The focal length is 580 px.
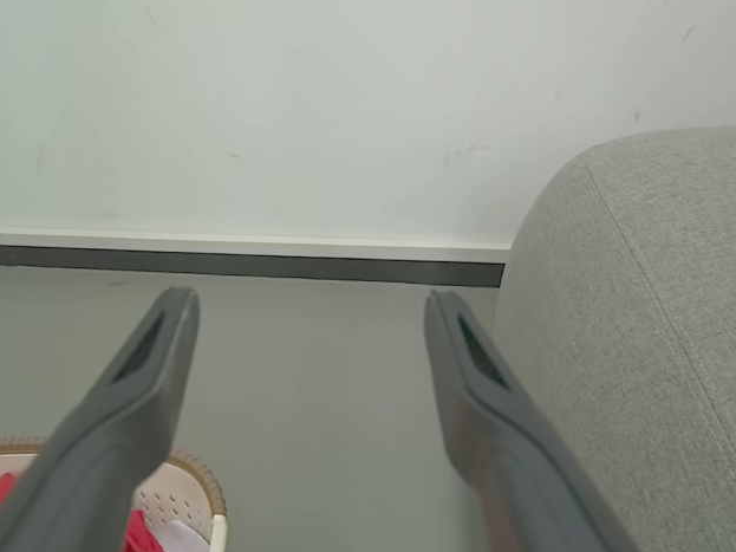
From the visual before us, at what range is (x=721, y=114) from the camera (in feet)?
2.191

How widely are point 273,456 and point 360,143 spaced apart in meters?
0.387

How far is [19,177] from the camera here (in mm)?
778

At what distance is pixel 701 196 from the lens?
35.8cm

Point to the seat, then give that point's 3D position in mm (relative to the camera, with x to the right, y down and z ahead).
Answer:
(723, 331), at (166, 26, 281)

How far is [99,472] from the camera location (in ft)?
0.228

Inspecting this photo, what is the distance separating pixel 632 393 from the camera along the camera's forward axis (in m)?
0.294

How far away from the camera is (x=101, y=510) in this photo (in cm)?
6.8

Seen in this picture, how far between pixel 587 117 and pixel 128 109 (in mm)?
562

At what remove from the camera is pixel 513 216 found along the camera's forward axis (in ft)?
2.522

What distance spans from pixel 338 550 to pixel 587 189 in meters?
0.384

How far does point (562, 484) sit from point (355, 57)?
25.50 inches

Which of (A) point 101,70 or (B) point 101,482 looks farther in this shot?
(A) point 101,70

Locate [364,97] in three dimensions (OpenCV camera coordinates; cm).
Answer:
(-0.7, -21.3, 68.3)

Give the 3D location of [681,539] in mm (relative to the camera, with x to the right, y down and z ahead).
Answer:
(125, 106, 238)

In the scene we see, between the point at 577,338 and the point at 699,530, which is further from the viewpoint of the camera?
the point at 577,338

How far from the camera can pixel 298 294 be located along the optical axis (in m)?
0.827

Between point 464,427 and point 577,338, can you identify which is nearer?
point 464,427
